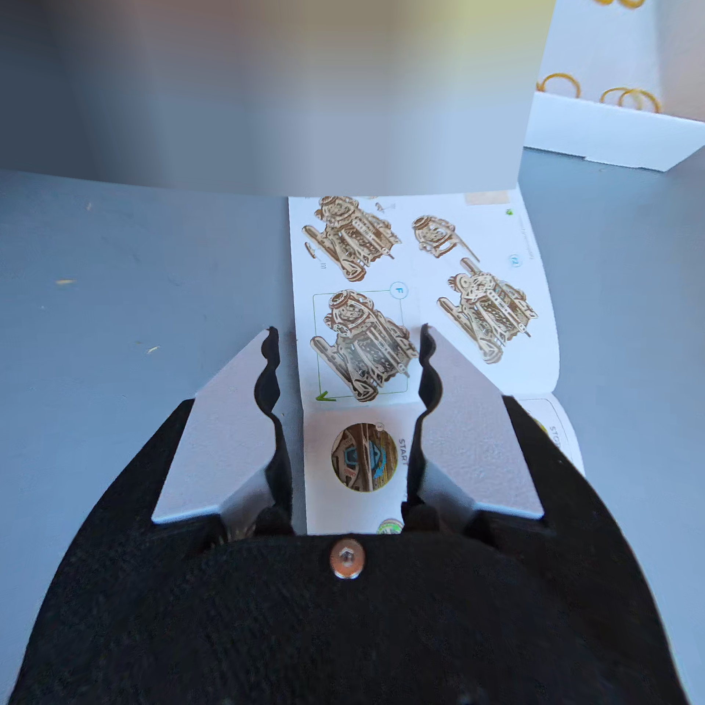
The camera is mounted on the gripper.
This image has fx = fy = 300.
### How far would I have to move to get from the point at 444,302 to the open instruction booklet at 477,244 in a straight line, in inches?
1.7

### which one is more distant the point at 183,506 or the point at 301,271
point at 301,271

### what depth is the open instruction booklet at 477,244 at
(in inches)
7.0

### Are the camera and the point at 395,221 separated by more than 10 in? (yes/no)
No

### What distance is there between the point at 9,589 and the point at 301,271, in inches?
8.0

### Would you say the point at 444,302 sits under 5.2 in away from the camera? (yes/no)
No

